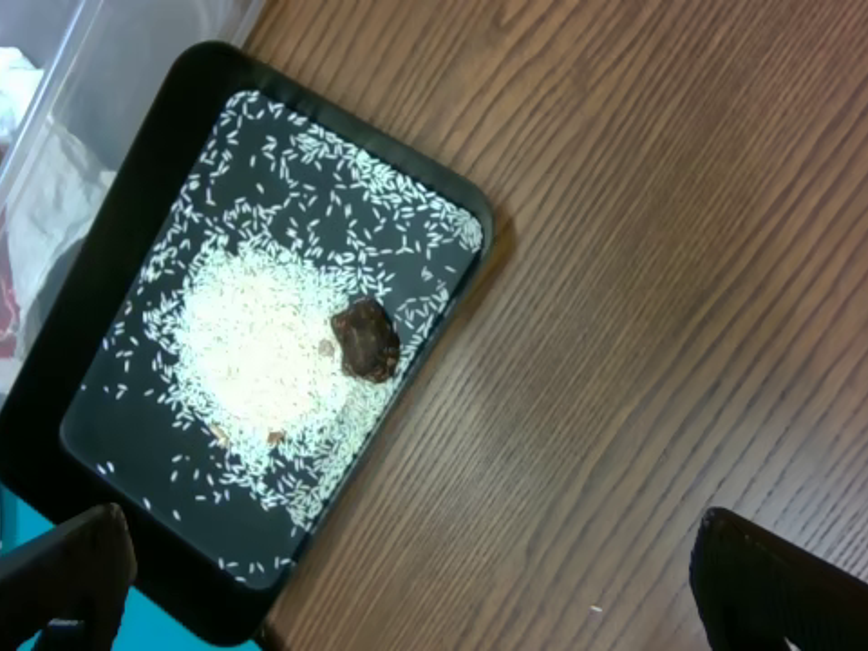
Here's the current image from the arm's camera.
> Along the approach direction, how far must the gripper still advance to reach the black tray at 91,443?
approximately 22.3 cm
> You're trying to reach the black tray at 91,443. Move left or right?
left
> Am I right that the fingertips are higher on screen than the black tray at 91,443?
no
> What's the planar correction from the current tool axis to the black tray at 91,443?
19.7 cm to the left / 14.6 cm down
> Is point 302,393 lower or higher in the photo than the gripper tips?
higher
